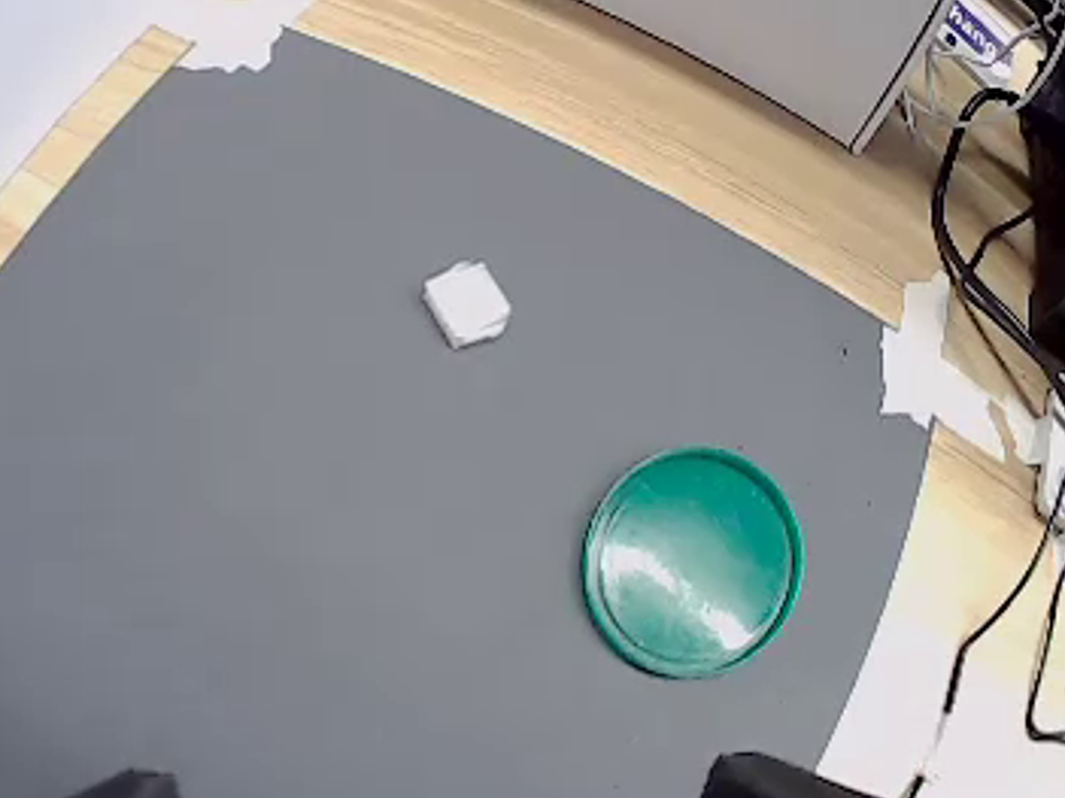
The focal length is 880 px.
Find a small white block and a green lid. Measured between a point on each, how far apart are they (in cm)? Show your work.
Small white block: at (468, 301), depth ≈ 32.2 cm
Green lid: at (690, 541), depth ≈ 29.1 cm
Gap across the image ≈ 11.7 cm
Depth gap = 32.2 - 29.1 = 3.1 cm
Total distance = √(gap across the image² + depth gap²) = √(11.7² + 3.1²) = 12.1 cm
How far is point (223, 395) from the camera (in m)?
0.308
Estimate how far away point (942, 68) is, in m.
0.435
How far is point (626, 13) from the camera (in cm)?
40.5
